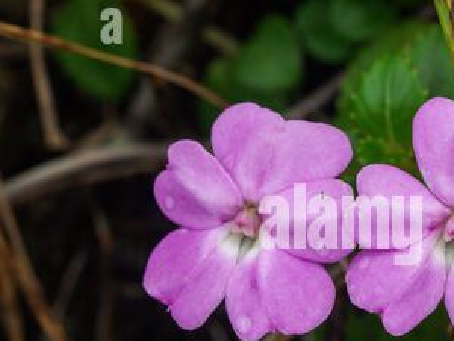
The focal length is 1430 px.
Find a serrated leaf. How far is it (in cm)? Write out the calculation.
Pixel: (386, 109)
Opposite edges: (377, 161), (394, 56)
Apparent size = √((394 - 377)² + (161 - 56)²) = 106 px
Real size ≈ 2.1 cm
Depth = focal length × real size / apparent size = 1430 × 2.1 / 106 = 28.3 cm
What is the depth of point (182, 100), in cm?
37.2
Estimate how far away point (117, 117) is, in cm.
37.7
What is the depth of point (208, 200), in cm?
25.1
